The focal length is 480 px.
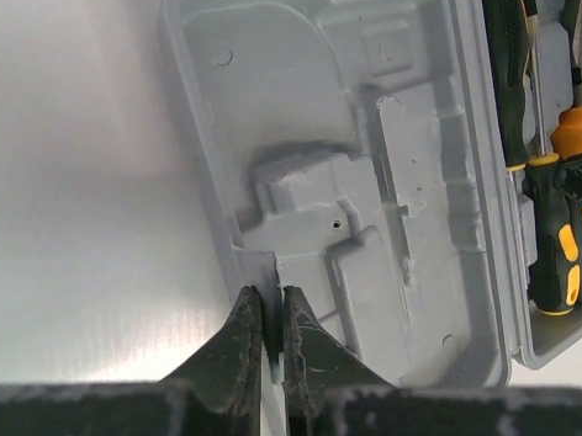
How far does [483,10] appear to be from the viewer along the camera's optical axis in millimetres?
212

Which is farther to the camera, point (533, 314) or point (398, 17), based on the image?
point (533, 314)

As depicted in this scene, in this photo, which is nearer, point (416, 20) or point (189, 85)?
point (189, 85)

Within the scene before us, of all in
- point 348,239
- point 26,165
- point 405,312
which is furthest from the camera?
point 405,312

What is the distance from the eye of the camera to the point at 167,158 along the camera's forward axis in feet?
0.533

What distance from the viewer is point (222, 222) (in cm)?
16.2

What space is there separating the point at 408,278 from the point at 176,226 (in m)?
0.106

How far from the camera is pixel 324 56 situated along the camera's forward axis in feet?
0.601

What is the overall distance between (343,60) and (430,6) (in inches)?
1.79

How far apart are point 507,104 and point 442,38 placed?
1.70 inches

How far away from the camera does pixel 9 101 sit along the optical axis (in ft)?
0.453

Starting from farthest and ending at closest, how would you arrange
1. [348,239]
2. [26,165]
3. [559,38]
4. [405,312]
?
[559,38] → [405,312] → [348,239] → [26,165]

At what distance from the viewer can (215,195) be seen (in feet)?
0.524

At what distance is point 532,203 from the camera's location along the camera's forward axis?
235mm

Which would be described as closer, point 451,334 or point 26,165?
point 26,165

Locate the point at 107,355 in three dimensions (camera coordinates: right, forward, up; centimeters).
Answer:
(-6.1, 15.7, -4.6)

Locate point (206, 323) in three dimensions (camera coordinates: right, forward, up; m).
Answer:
(-0.031, 0.174, -0.039)

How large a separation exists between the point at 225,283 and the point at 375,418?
14.7 centimetres

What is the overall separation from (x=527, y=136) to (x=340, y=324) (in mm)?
126

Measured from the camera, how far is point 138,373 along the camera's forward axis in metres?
0.162

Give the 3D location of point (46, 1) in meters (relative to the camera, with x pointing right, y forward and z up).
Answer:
(-0.072, 0.141, 0.063)

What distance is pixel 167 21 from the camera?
0.497 ft

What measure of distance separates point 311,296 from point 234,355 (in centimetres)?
9.4
